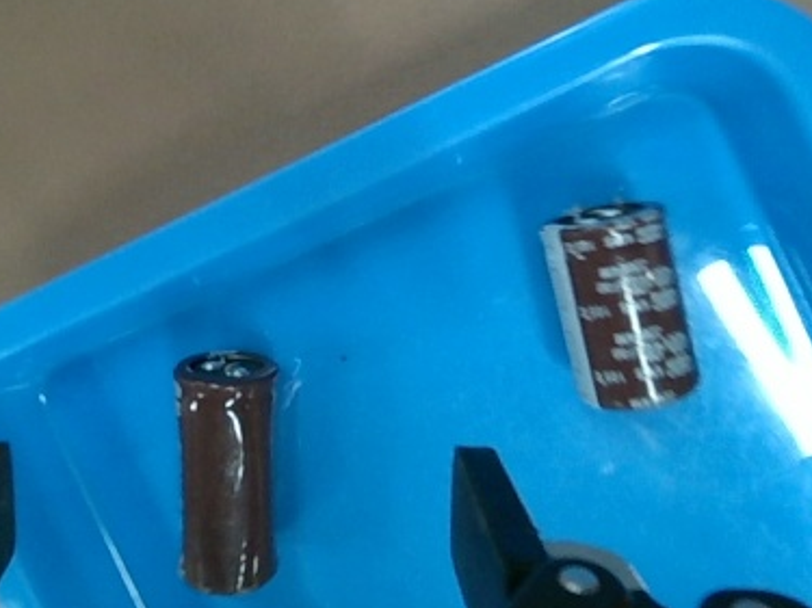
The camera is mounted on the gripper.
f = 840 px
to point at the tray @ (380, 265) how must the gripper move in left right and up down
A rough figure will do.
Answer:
The offset is 4 centimetres right and 3 centimetres up.
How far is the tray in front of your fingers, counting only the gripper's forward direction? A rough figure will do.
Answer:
7 centimetres.
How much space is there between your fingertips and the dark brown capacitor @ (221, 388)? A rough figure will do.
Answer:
Around 6 centimetres to the dark brown capacitor @ (221, 388).
